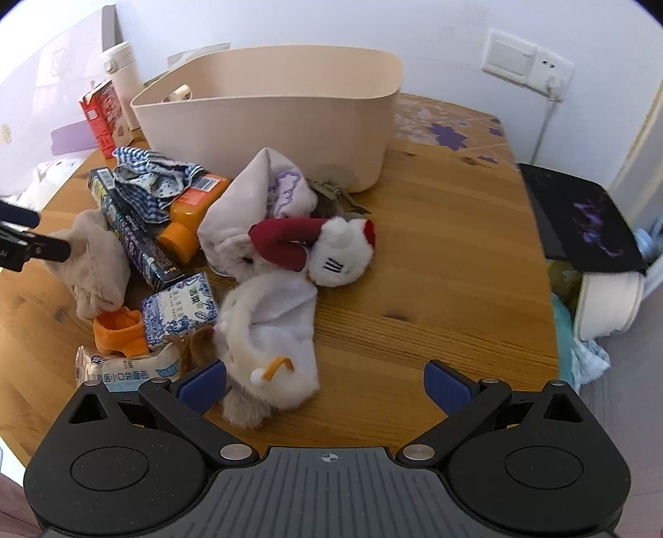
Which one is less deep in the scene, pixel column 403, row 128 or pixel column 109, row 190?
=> Pixel column 109, row 190, it seems.
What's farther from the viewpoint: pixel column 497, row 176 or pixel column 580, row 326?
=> It would be pixel column 580, row 326.
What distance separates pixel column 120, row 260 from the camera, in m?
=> Its depth is about 0.22 meters.
